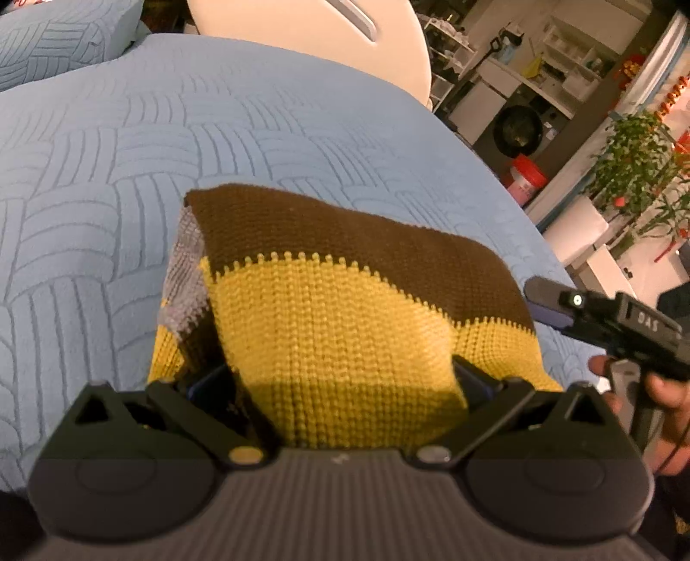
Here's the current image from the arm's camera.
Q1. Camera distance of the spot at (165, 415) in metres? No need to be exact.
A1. 0.08 meters

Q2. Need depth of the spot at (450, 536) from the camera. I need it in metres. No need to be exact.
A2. 0.04 meters

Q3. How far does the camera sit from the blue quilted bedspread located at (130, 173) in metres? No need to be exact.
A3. 0.20 meters

